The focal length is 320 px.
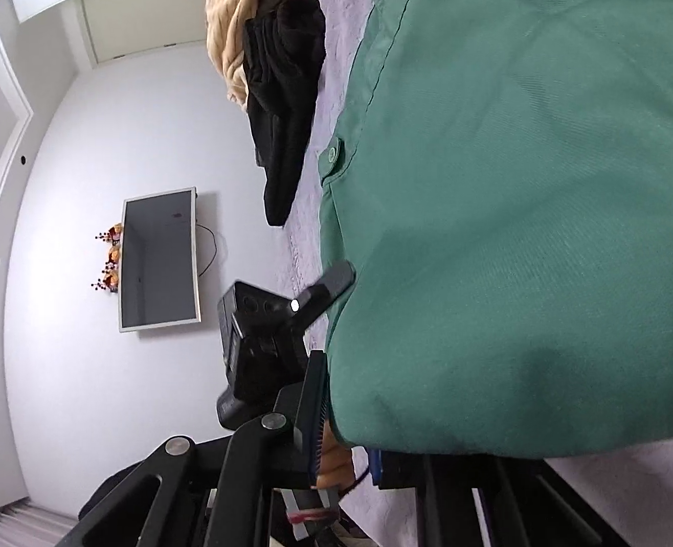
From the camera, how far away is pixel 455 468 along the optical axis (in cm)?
6.3

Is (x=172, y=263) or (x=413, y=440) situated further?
(x=172, y=263)

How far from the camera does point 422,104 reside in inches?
6.33

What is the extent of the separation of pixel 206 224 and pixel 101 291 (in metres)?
0.702

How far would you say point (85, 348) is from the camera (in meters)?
1.207

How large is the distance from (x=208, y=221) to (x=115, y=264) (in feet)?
1.887

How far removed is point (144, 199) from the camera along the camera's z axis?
1489mm

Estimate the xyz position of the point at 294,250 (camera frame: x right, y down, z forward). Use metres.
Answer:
(-0.086, -0.048, 0.640)

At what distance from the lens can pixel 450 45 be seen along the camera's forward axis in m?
0.129

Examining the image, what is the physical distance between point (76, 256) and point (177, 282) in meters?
0.709

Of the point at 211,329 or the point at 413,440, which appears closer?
the point at 413,440

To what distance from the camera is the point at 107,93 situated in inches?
68.16

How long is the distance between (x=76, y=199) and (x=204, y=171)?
0.881 m

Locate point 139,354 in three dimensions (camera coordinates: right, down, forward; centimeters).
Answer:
(-97.6, 39.2, 129.8)

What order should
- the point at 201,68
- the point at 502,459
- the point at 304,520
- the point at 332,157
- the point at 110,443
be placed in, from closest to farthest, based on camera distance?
the point at 502,459, the point at 304,520, the point at 332,157, the point at 110,443, the point at 201,68

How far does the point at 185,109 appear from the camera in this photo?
5.963 ft

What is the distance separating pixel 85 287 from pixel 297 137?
5.125ft

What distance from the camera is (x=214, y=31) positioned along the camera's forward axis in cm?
53.7

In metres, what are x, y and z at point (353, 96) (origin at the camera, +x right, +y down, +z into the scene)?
(0.015, -0.156, 0.247)

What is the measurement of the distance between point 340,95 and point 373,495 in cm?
50.8

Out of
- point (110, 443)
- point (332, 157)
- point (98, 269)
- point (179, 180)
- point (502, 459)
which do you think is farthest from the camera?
point (179, 180)

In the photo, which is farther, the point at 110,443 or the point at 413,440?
the point at 110,443

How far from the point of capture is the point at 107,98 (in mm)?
1714
